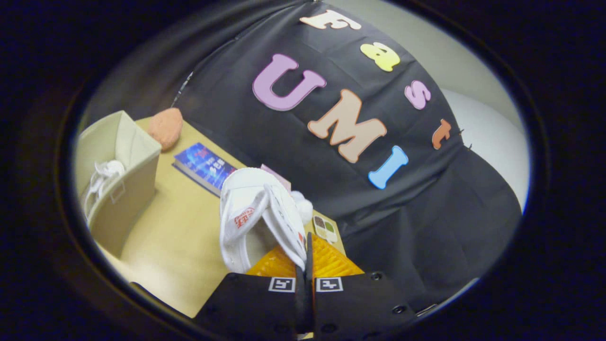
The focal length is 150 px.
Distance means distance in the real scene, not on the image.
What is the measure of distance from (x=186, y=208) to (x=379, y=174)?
1008 millimetres

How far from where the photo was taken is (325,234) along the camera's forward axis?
27.36 inches

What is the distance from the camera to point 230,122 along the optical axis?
2.240ft

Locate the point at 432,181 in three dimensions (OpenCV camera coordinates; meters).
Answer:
(0.975, 0.046, 0.919)

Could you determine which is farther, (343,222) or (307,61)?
(343,222)

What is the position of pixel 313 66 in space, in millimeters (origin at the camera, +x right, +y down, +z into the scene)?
(35, -623, 578)

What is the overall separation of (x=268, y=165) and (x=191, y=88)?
699 millimetres

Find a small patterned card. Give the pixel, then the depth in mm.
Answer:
(325, 228), 738 mm

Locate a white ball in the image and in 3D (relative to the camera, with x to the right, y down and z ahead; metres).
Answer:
[303, 204], at (-0.013, 0.125, 0.590)

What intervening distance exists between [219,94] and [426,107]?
1.273m

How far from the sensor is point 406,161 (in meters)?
0.897

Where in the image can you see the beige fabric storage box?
(125, 189)

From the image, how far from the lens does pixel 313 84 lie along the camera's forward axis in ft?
2.072

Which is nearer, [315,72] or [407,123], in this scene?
[315,72]

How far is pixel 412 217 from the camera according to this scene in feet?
2.869

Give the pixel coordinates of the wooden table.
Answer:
(180, 237)

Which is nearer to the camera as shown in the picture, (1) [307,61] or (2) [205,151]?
(2) [205,151]

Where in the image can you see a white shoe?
(258,215)

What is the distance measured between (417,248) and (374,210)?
466 millimetres

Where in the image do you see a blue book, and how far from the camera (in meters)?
[203,166], 0.441 meters

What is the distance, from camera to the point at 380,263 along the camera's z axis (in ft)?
2.654

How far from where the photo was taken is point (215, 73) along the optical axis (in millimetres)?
514

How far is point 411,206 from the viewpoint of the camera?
93.7cm
